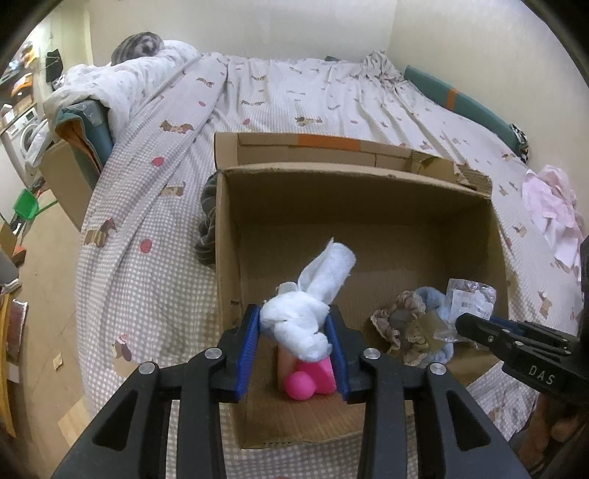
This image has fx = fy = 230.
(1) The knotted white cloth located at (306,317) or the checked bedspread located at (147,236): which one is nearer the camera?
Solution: The knotted white cloth is in front.
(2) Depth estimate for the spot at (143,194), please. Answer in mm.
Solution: It's about 312 mm away.
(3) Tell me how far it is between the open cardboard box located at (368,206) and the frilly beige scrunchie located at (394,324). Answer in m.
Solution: I'd say 0.128 m.
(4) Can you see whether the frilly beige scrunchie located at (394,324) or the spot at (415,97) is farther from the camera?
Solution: The spot at (415,97) is deeper.
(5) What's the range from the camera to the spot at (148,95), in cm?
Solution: The depth is 40.7 cm.
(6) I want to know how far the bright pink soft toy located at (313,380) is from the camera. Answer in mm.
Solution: It's 175 mm away.
